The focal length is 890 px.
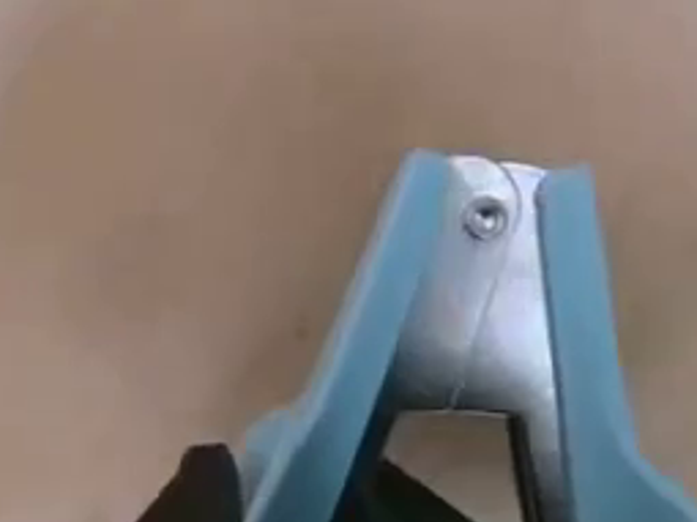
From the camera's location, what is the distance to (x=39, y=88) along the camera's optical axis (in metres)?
0.11

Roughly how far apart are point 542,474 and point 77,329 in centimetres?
6.2

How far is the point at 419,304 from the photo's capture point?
3.70 inches

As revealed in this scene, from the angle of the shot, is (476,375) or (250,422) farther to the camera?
(250,422)

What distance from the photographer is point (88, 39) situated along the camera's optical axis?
0.11 m

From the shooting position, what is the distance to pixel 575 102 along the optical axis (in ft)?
0.35

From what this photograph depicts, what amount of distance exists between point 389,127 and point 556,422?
39 mm

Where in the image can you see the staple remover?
(501, 430)

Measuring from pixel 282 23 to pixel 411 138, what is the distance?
20 mm

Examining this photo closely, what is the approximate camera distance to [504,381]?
9.6 cm

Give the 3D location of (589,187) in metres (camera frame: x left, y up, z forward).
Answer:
(-0.024, 0.007, 0.096)

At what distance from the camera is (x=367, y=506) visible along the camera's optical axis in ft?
0.29

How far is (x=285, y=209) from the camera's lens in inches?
4.39

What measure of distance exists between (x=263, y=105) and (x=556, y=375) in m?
0.05

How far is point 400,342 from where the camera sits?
0.09m

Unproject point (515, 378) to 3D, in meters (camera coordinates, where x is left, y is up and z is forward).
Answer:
(-0.017, -0.012, 0.096)

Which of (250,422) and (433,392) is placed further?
(250,422)
